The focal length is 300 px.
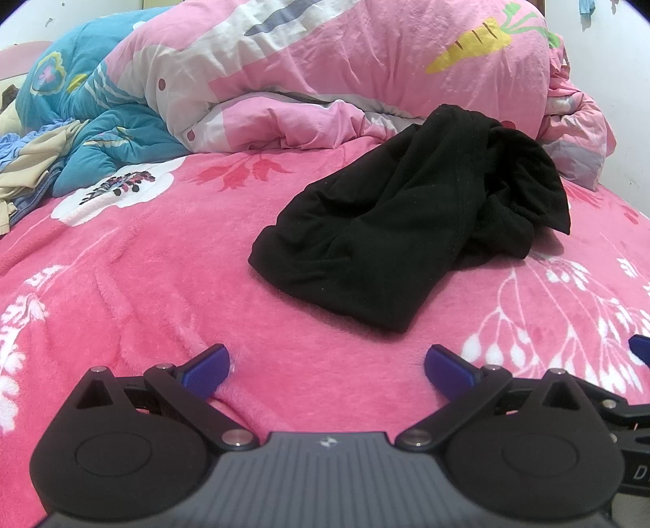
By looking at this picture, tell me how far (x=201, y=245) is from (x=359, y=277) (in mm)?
129

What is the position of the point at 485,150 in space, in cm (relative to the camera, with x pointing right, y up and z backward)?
(13.0, 10.5, -21.2)

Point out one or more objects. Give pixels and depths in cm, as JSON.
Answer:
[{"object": "pink quilt", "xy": [325, 73], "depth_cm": 41.5}, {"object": "pink floral blanket", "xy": [171, 284], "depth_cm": 18.7}]

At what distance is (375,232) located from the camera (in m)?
0.192

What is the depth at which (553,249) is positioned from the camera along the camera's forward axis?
222 millimetres

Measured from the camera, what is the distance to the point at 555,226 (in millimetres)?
208

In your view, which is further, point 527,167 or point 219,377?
point 527,167

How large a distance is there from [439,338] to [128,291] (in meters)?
0.196

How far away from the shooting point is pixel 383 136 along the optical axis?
1.591 feet

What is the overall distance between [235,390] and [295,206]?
14.8 centimetres

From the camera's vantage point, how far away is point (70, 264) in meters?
0.199

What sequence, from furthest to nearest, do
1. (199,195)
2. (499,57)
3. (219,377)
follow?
(499,57) → (199,195) → (219,377)

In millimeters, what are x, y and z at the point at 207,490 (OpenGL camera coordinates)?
(-22, -39, -42)

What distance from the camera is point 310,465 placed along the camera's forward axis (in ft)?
0.169

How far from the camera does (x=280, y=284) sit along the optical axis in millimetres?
180

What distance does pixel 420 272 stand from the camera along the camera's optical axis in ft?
0.568

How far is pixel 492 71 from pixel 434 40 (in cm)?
11.5

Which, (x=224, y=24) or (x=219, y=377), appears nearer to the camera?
(x=219, y=377)
